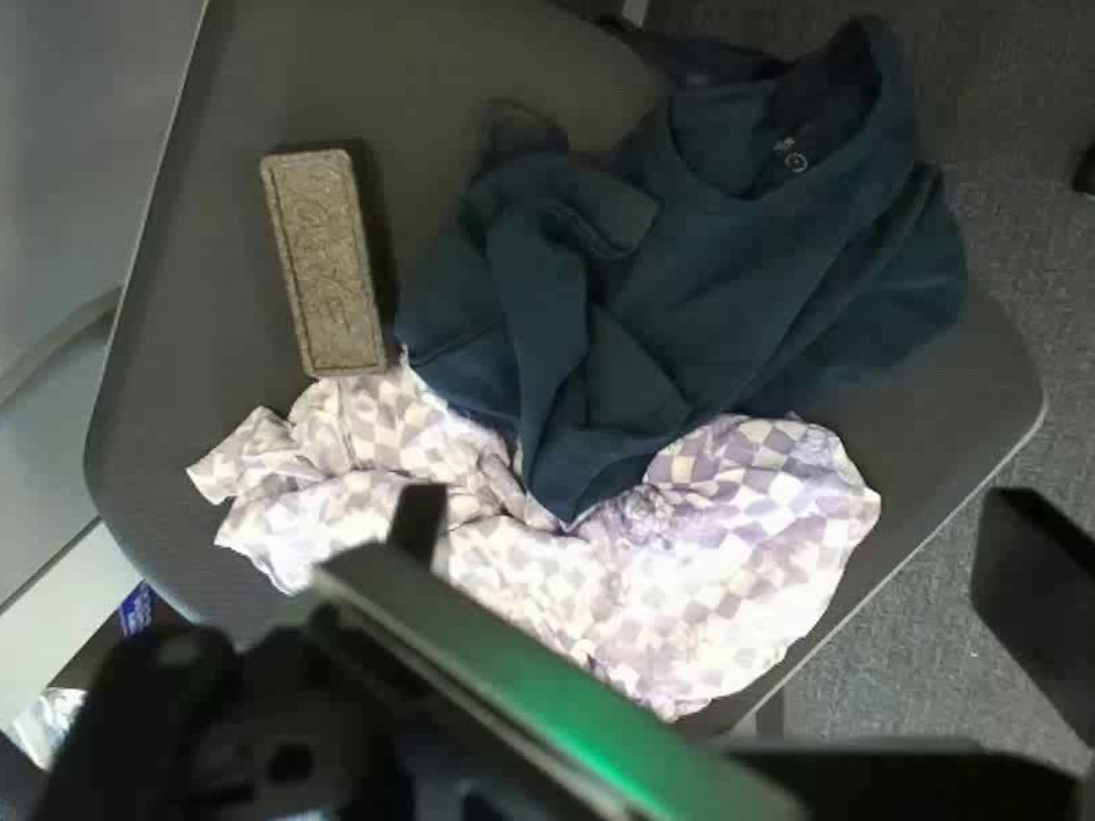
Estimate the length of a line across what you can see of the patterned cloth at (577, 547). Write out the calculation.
Real span: about 37.2 cm
Edge pixels: (206, 497), (836, 583)
Apparent span = sqrt((836 - 206)^2 + (583 - 497)^2) = 636 px
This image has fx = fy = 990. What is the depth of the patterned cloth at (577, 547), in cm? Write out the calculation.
Depth = focal length * real span / apparent span = 990 * 37.2 / 636 = 57.9 cm
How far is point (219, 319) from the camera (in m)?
0.570
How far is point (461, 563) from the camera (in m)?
0.566
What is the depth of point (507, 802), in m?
0.087
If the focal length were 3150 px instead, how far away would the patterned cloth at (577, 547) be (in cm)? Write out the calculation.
Depth = focal length * real span / apparent span = 3150 * 37.2 / 636 = 184.2 cm
